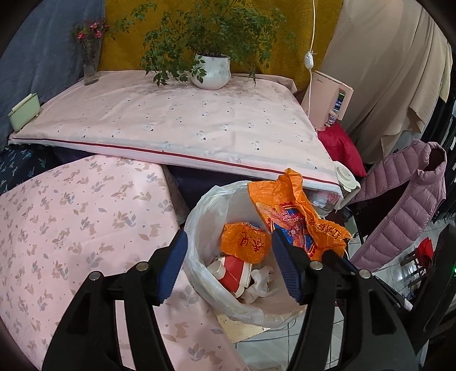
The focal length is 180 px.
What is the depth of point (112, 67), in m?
0.742
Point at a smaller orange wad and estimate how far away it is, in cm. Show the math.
Position in the image: (245, 243)
Edges: (238, 259), (252, 225)
Size in pixels = √((252 − 238)² + (259 − 225)²) = 37 px
Physical size ≈ 8.7 cm
Distance = focal length × physical size ÷ size in pixels = 180 × 8.7 ÷ 37 = 42.3 cm
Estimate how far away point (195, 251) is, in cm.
22.2
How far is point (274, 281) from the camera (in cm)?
37.9
